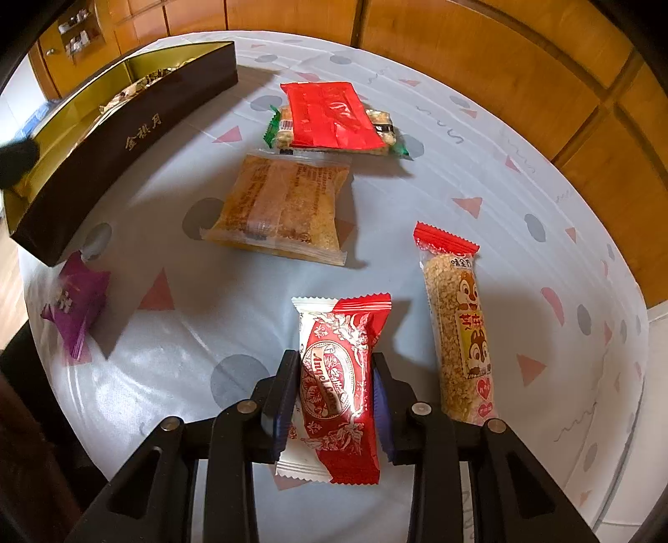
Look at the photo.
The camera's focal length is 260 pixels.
How far back from the lens is the green-ended bar at (274, 125)? Answer in a sentence.
Answer:
From the viewpoint of this photo, the green-ended bar at (274, 125) is 165 millimeters away.
How far back from the lens is point (414, 112)? Answer in a sentence.
Answer:
From the viewpoint of this photo, point (414, 112) is 211 millimeters away.
How far back from the lens is point (160, 114)? Answer in a sentence.
Answer:
From the viewpoint of this photo, point (160, 114) is 147 millimeters away.
How far back from the lens is point (308, 394)? Answer in a sentence.
Answer:
From the viewpoint of this photo, point (308, 394) is 102 millimeters away.
How far back from the lens is the dark box at (138, 138)? Answer in a sentence.
Answer:
From the viewpoint of this photo, the dark box at (138, 138) is 142 millimeters away.
